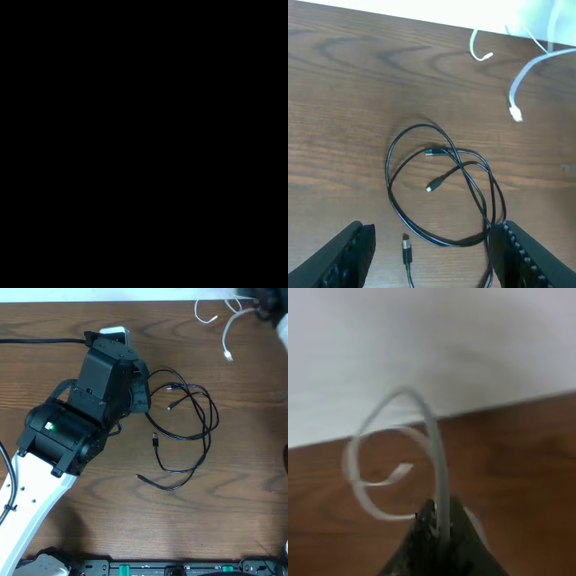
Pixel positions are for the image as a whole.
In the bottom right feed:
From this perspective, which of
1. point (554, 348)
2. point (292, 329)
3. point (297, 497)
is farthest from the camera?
point (297, 497)

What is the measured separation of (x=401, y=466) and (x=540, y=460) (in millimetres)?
203

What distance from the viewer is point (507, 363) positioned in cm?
31.5

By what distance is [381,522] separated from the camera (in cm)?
35.9

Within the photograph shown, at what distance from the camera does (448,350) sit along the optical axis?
27.6 centimetres

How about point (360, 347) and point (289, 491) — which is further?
point (289, 491)

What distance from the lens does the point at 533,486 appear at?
0.360m

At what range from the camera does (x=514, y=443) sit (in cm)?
38.6

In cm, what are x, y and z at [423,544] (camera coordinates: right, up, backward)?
(-0.2, -3.0, -6.8)

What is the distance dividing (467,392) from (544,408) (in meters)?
0.135

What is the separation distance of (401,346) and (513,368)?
0.151m

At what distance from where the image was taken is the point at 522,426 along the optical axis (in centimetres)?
39.5

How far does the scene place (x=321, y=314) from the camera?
0.208 metres

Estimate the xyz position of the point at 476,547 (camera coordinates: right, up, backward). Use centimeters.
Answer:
(1.1, -2.8, -6.2)

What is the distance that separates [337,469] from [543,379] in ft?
1.080

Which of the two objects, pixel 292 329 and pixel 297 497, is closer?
pixel 292 329

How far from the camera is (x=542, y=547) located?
0.330 meters
